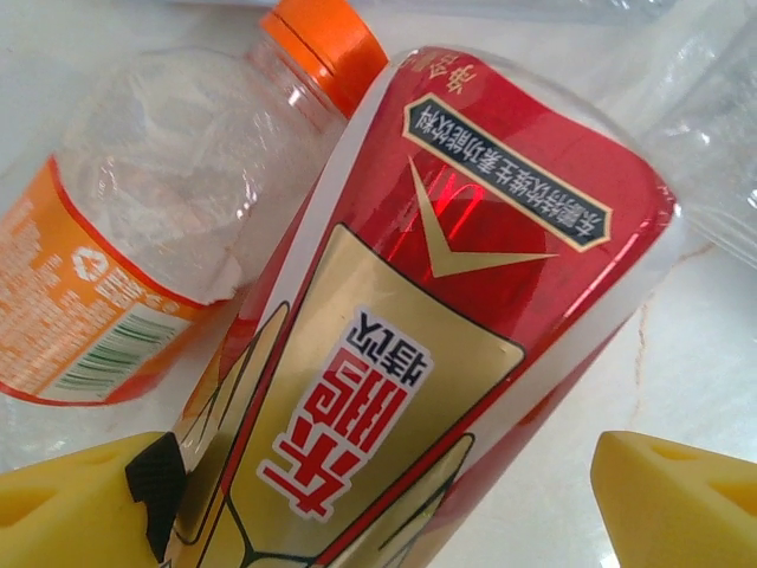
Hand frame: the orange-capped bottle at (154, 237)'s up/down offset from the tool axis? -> Up by 1.6 inches.
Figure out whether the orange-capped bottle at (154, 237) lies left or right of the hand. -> Left.
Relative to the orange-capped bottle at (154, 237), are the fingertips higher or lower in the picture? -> Lower.
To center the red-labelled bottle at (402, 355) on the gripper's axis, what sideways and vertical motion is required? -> Right by 0.1 inches; up by 1.2 inches.
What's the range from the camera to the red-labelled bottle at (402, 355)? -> 2.8 inches.
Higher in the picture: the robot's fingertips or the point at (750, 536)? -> The robot's fingertips.
